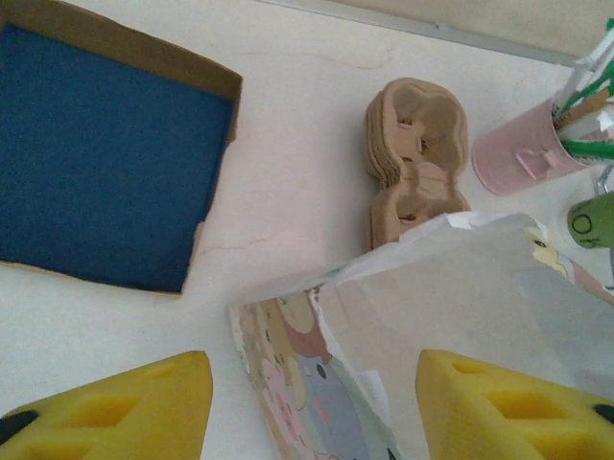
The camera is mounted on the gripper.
Measured from the camera, the blue-lined box @ column 106, row 154 is 338 millimeters away.
Measured from the camera, point column 280, row 64 is 430 millimeters away.
Out of point column 525, row 390 and point column 22, row 261, the one further from the camera is point column 22, row 261.
Measured from the camera, point column 315, row 199 is 410 millimeters away.
As the crow flies, point column 7, row 291 to the blue-lined box @ column 106, row 154 is 138 millimeters.
